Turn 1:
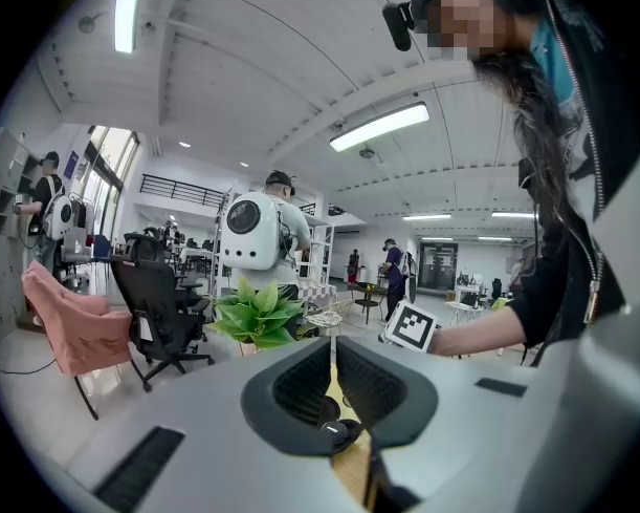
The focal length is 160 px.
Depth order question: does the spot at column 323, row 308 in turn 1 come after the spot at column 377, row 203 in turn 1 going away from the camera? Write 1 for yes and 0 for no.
0
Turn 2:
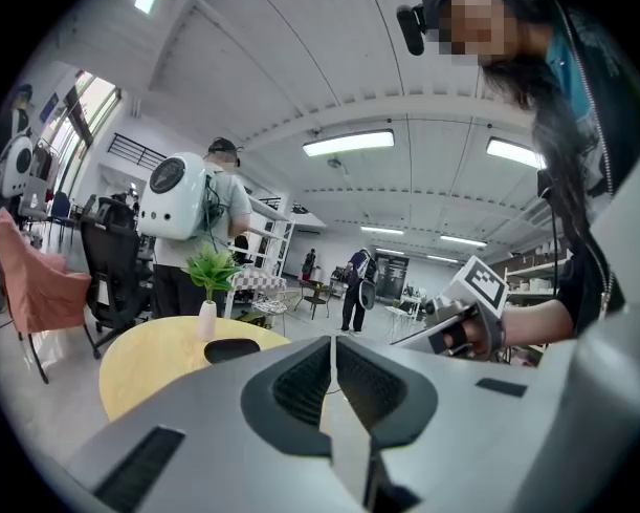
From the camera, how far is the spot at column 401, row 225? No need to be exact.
Around 442 cm.
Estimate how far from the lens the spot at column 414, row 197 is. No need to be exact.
Looks like 278 cm.
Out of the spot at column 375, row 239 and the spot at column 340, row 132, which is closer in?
Looks like the spot at column 340, row 132.
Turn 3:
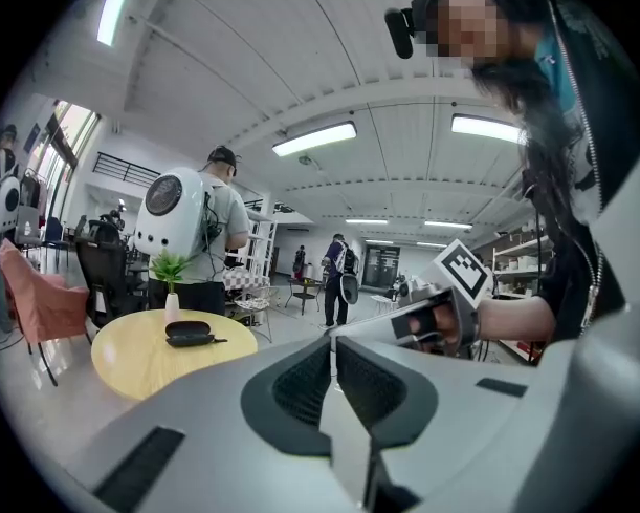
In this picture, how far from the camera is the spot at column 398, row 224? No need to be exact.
That's 467 cm.
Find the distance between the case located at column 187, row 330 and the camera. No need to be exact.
The depth is 46 cm.
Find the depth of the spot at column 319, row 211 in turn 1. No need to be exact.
357 cm, roughly.
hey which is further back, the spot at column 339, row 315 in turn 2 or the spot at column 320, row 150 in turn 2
The spot at column 339, row 315 in turn 2 is more distant.
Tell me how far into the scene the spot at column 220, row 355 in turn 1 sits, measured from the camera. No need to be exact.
About 135 cm from the camera.
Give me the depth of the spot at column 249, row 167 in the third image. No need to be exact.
Depth: 309 cm.
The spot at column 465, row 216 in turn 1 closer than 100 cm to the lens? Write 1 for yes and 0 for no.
0
